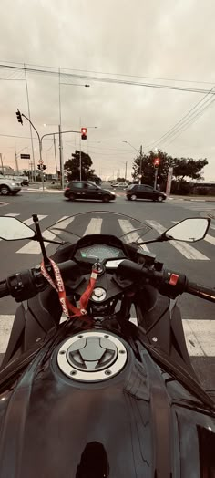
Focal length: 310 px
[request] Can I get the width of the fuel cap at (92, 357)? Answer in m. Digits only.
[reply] 0.146
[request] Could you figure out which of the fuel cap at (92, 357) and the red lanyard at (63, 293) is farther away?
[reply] red lanyard
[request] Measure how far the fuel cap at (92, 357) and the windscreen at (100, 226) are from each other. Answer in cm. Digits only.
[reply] 51.8
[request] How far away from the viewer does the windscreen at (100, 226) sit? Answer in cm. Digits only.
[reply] 106.9
